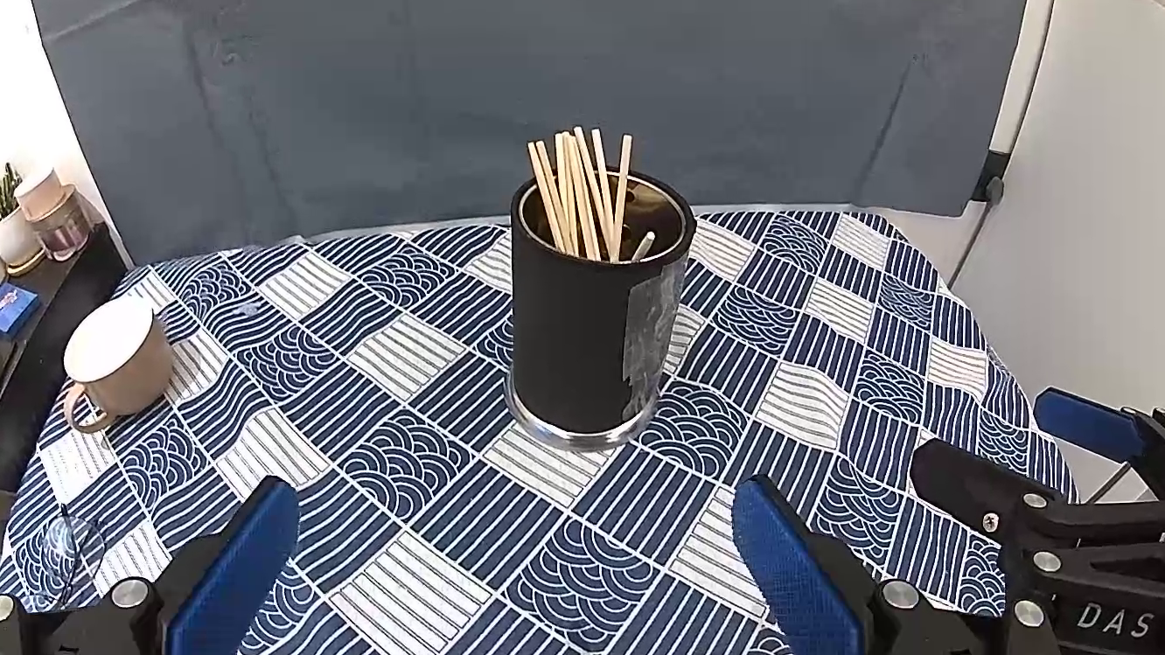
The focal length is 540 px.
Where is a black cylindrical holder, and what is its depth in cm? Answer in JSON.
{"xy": [594, 325], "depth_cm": 29.5}
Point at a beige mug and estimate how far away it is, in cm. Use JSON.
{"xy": [118, 361], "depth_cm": 34.7}
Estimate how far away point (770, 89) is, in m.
0.473
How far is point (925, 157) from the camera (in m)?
0.531
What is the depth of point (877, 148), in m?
0.525
